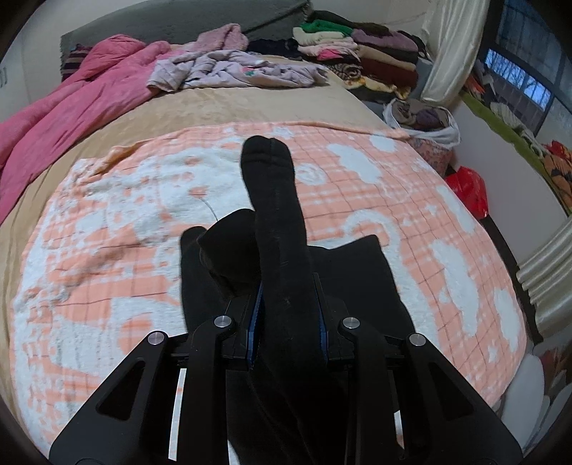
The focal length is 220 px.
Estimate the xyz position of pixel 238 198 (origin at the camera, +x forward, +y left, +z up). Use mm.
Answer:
(326, 70, 45)

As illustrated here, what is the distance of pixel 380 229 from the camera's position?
1.066 ft

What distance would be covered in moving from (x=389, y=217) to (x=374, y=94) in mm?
1382

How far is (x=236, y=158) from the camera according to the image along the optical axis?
38.1 centimetres

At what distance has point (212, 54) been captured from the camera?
2.169ft

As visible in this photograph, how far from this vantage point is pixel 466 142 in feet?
3.722

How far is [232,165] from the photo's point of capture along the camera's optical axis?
36.9cm

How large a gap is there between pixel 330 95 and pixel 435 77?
118.5cm

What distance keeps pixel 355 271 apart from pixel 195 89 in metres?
0.795

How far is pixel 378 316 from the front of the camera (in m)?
0.209

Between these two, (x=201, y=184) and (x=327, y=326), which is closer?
(x=327, y=326)

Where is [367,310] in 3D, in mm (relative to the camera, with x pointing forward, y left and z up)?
(215, -89, -89)

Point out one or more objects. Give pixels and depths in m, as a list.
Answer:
- black sock (275,228): 0.109 m

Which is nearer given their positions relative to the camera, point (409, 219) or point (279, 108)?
point (409, 219)

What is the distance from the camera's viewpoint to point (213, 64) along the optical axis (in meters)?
0.671

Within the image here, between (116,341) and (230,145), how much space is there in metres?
0.386

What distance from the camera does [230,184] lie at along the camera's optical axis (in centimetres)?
34.1

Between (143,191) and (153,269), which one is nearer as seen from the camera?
(153,269)
